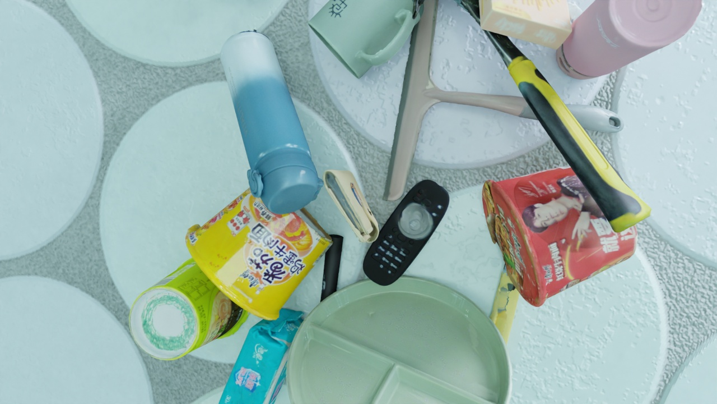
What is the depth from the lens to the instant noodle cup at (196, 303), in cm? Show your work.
Opposite edges: (139, 347), (218, 290)
True size parallel to the image plane: about 11.4 cm
Size in pixels = sqrt((218 - 139)^2 + (347 - 290)^2) = 97 px
Focal length: about 510 px
Depth = focal length * true size / size in pixels = 510 * 11.4 / 97 = 59.9 cm
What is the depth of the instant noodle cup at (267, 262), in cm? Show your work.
Opposite edges: (191, 226), (289, 298)
True size parallel to the image plane: about 13.6 cm
Size in pixels = sqrt((289 - 191)^2 + (298 - 226)^2) = 122 px
Depth = focal length * true size / size in pixels = 510 * 13.6 / 122 = 56.9 cm
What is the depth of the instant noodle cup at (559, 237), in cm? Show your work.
Opposite edges: (485, 181), (548, 298)
True size parallel to the image plane: about 13.6 cm
Size in pixels = sqrt((548 - 485)^2 + (298 - 181)^2) = 133 px
Depth = focal length * true size / size in pixels = 510 * 13.6 / 133 = 52.2 cm
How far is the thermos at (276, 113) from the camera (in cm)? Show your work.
Opposite edges: (233, 34), (296, 211)
True size parallel to the image plane: about 19.7 cm
Size in pixels = sqrt((296 - 233)^2 + (211 - 34)^2) = 188 px
Depth = focal length * true size / size in pixels = 510 * 19.7 / 188 = 53.4 cm
